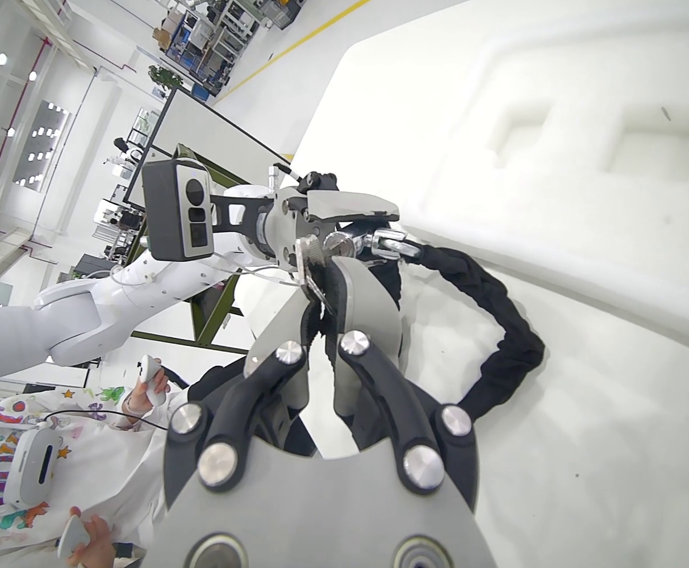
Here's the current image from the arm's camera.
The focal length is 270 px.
What's the front-to-back distance from point (86, 397) to point (59, 4), relative to the camera? Use mm.
Answer: About 2902 mm.
How much is the distance from the lock at (392, 243) to point (465, 90)? Use mm.
Answer: About 211 mm.
In this picture, how far from the camera is the lock at (392, 243)? Use mm.
Answer: About 169 mm.
Is the camera more than 7000 mm away from point (241, 118)?
Answer: No.
Give me the depth of point (465, 90). Use mm.
Answer: About 262 mm.
Distance of point (350, 370) from the lens? Use mm.
Answer: About 89 mm.
